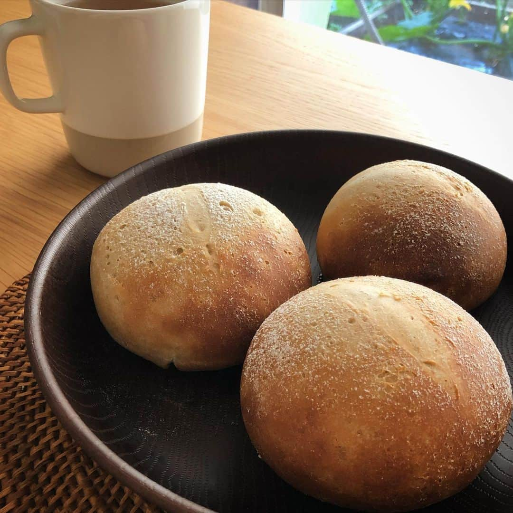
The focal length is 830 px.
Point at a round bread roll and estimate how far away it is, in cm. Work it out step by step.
Position in the image: (195, 273)
Endpoints: (95, 303), (301, 241)
Apparent size = √((301 − 95)² + (303 − 241)²) = 215 px
Real size ≈ 8.6 cm
Distance from the camera = focal length × real size / apparent size = 830 × 8.6 / 215 = 33.2 cm
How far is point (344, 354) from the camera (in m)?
0.281
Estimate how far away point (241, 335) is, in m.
0.325
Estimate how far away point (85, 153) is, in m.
0.435
